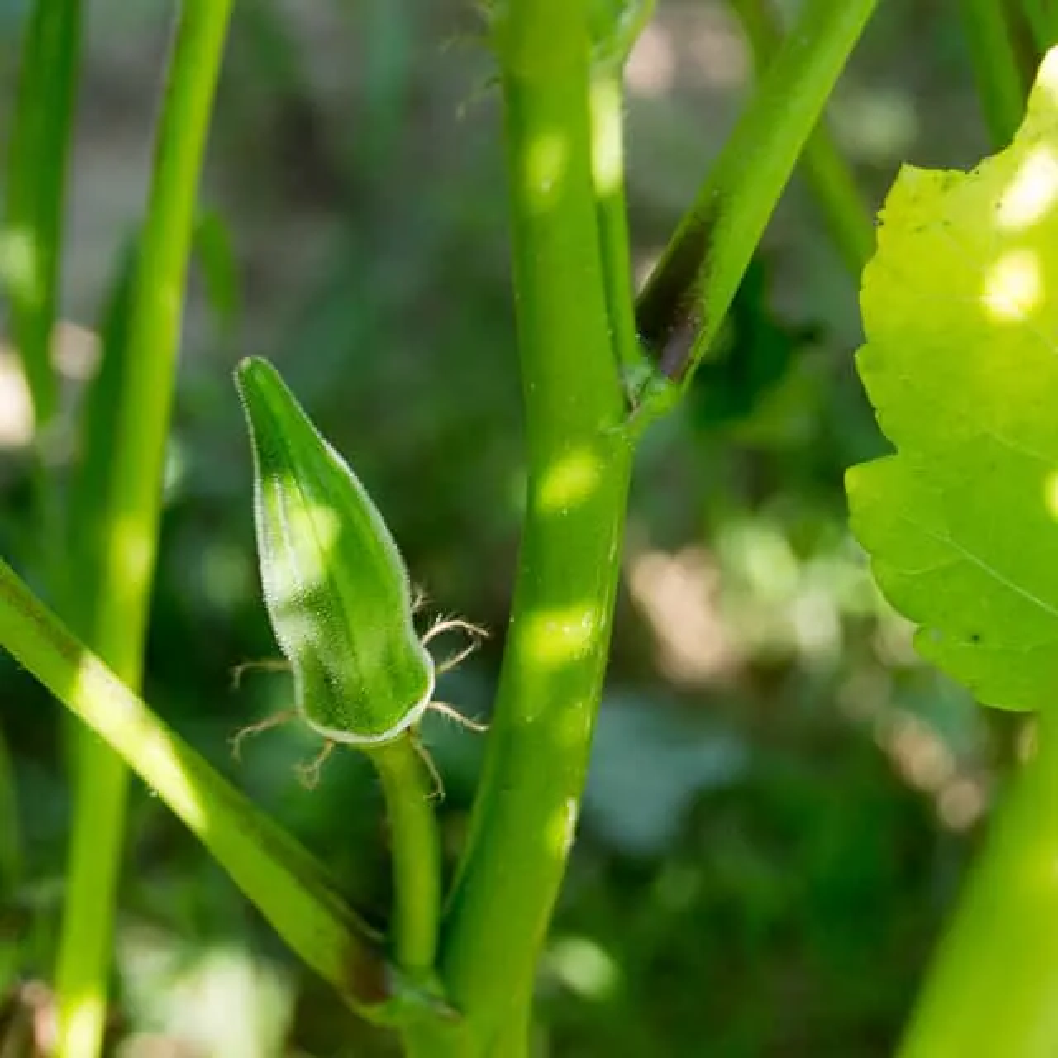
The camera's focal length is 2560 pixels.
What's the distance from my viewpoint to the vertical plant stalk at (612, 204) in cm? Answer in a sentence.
Looking through the camera, the vertical plant stalk at (612, 204) is about 34.7 cm away.

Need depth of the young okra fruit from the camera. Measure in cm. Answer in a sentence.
The camera is separated from the young okra fruit by 34.2 cm.

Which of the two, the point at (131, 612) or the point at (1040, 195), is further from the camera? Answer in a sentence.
Given the point at (131, 612) and the point at (1040, 195), the farther one from the lens is the point at (131, 612).

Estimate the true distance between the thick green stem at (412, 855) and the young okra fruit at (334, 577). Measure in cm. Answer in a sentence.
The 3D distance between the thick green stem at (412, 855) and the young okra fruit at (334, 577) comes to 4.1 cm.

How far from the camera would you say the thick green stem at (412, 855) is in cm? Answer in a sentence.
In this image, the depth of the thick green stem at (412, 855) is roughly 35.2 cm.

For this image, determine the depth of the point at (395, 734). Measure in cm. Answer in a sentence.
Judging by eye, the point at (395, 734) is 34.5 cm from the camera.

